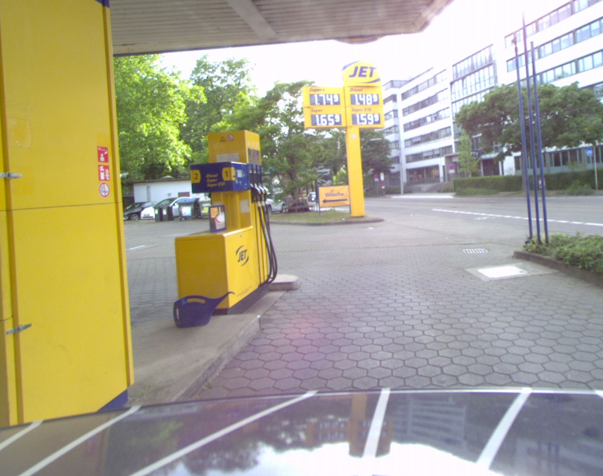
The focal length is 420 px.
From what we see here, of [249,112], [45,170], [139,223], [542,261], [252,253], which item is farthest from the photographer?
[139,223]

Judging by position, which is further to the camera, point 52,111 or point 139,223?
point 139,223

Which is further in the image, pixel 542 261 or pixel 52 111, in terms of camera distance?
pixel 542 261

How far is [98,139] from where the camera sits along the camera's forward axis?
289 cm

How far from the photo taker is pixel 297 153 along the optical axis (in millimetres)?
24733

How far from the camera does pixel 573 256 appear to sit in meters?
6.36

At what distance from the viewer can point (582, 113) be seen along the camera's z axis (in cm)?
2598

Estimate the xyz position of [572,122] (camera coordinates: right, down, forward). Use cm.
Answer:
(1927, -801, 2572)

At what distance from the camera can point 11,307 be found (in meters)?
2.39

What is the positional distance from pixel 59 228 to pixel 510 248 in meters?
9.82

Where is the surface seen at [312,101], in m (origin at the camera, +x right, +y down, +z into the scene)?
(0.64, -6.59, 19.78)

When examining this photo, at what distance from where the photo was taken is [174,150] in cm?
3854

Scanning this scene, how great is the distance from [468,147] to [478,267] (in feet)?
145

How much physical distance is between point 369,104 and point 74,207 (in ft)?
62.9

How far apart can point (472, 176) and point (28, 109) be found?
48616mm

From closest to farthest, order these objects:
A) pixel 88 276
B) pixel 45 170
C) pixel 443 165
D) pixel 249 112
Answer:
pixel 45 170
pixel 88 276
pixel 249 112
pixel 443 165

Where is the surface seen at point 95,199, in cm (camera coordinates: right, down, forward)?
(-123, -27, 292)

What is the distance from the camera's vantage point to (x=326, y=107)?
1989 centimetres

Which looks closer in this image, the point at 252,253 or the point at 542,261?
the point at 252,253

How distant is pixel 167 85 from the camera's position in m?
37.2

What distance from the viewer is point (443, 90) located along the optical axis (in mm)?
62518

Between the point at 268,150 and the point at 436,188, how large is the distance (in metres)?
39.4

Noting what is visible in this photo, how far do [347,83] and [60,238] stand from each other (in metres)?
19.2
